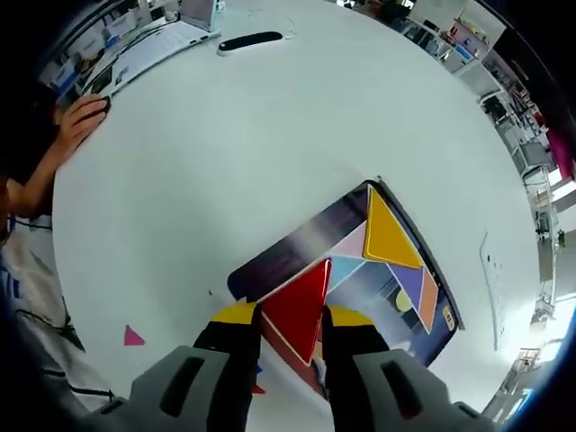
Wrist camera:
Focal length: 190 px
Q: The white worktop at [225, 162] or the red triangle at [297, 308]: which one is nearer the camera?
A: The red triangle.
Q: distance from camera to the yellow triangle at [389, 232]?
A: 14.3 cm.
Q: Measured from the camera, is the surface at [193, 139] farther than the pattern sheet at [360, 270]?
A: Yep.
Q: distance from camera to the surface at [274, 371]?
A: 10.7 cm.
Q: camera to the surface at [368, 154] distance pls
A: 18.1 cm.
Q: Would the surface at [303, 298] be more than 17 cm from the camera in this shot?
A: Nope.
